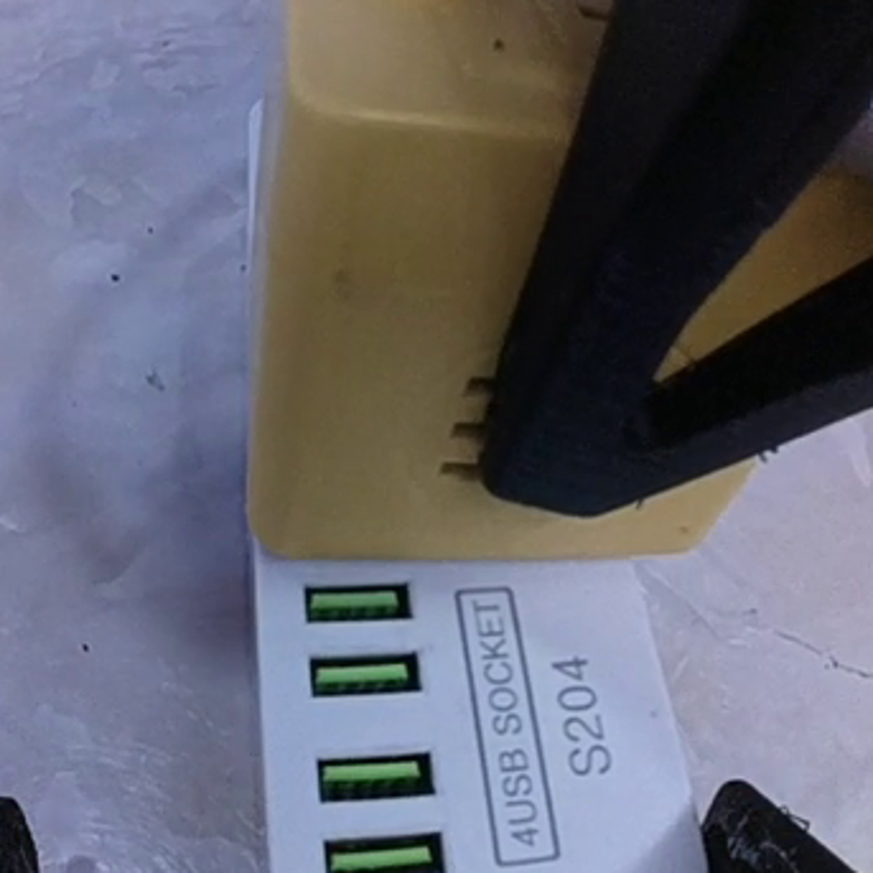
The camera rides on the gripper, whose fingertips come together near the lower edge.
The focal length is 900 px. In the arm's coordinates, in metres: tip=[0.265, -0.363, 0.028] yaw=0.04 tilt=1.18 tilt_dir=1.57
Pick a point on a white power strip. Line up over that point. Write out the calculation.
White power strip: pixel (484, 810)
Going straight down, the gripper lands at: (365, 843)
Offset right in the picture ≈ 0.012 m
Offset up in the picture ≈ 0.002 m
Picture right, in the arm's axes = (cos(yaw), sin(yaw)) = (cos(0.04), sin(0.04)) = (0.999, 0.040)
Picture up, in the arm's axes = (-sin(yaw), cos(yaw)) = (-0.040, 0.999)
Move = offset right × picture right + offset up × picture up = 0.012 × (0.999, 0.040) + 0.002 × (-0.040, 0.999) = (0.012, 0.002) m
New position = tip + move = (0.265, -0.363) + (0.012, 0.002) = (0.277, -0.361) m
Distance to move = √(0.012² + 0.002²) = 0.012 m
Lined up already (within 0.02 m)? 0.012 < 0.02, so yes
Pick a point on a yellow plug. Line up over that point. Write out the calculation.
Yellow plug: pixel (444, 13)
Going straight down, the gripper lands at: (365, 843)
Offset right in the picture ≈ 0.002 m
Offset up in the picture ≈ 0.046 m
Picture right, in the arm's axes = (cos(yaw), sin(yaw)) = (cos(0.04), sin(0.04)) = (0.999, 0.040)
Picture up, in the arm's axes = (-sin(yaw), cos(yaw)) = (-0.040, 0.999)
Move = offset right × picture right + offset up × picture up = 0.002 × (0.999, 0.040) + 0.046 × (-0.040, 0.999) = (0.000, 0.046) m
New position = tip + move = (0.265, -0.363) + (0.000, 0.046) = (0.265, -0.317) m
Distance to move = √(0.000² + 0.046²) = 0.046 m
Lined up already (within 0.02 m)? 0.046 ≥ 0.02, so no
